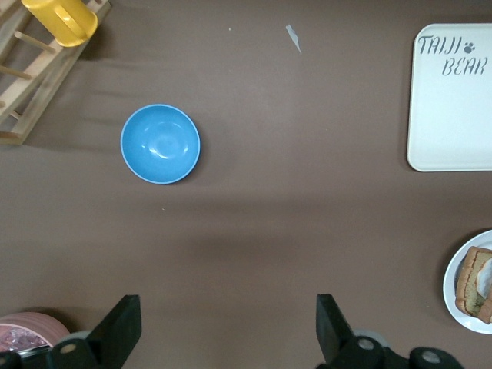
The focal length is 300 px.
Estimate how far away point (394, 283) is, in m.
0.604
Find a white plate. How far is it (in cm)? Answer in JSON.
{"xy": [450, 127], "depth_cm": 56.0}
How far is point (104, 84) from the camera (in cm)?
53.6
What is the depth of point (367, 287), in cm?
60.4
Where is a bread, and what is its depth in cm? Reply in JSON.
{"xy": [473, 274], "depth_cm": 56.5}
